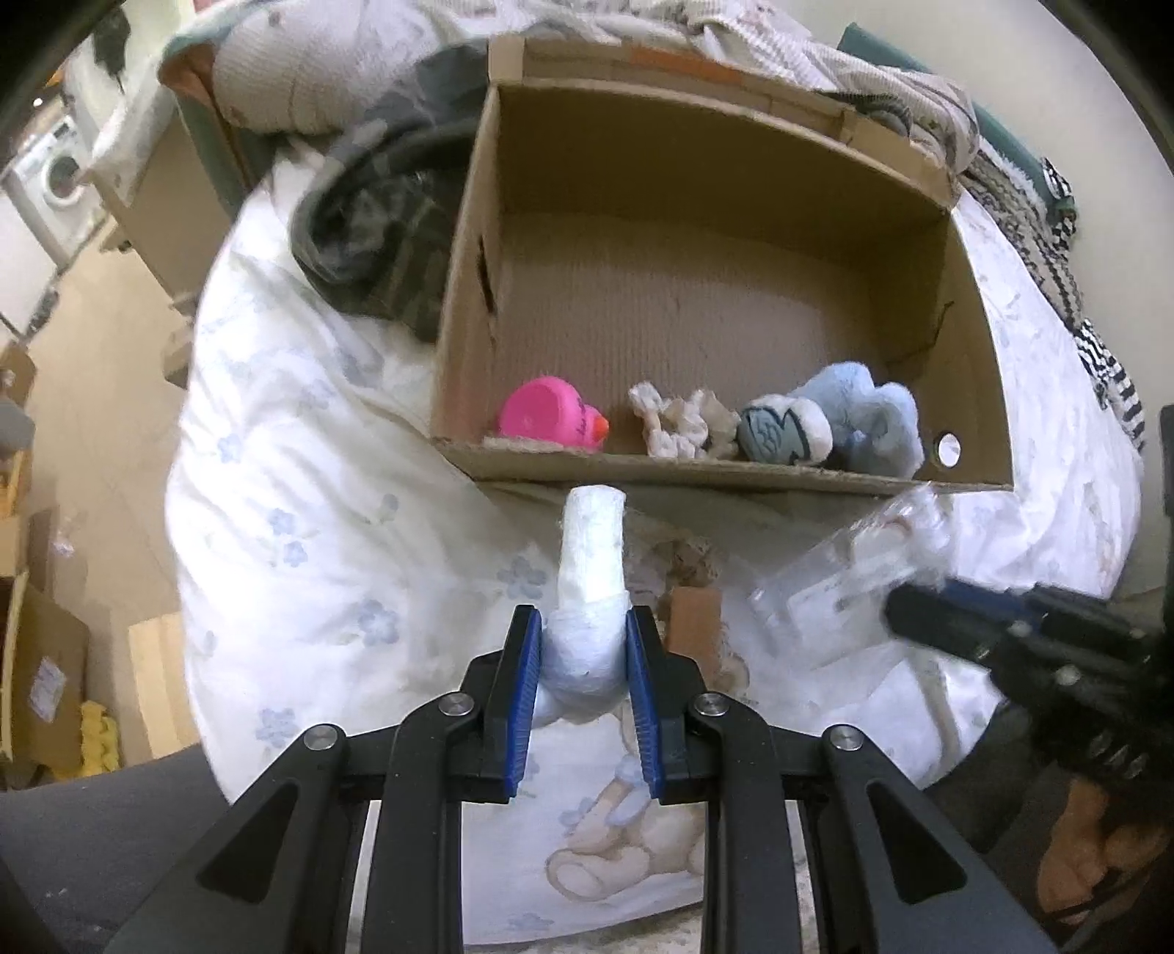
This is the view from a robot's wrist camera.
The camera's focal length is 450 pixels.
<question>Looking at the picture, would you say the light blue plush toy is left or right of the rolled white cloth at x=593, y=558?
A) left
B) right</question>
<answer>B</answer>
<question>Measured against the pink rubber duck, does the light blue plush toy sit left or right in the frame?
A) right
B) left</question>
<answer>A</answer>
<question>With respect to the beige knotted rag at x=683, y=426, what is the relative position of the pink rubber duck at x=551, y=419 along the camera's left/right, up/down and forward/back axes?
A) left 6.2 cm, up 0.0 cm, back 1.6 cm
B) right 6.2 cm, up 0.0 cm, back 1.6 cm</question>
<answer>A</answer>
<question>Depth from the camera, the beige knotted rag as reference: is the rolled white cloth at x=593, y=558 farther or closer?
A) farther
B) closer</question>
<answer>B</answer>
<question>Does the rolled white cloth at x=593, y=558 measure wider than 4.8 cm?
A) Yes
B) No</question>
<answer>B</answer>
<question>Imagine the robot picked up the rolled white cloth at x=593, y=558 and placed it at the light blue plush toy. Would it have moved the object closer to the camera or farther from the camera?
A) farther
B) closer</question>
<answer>A</answer>
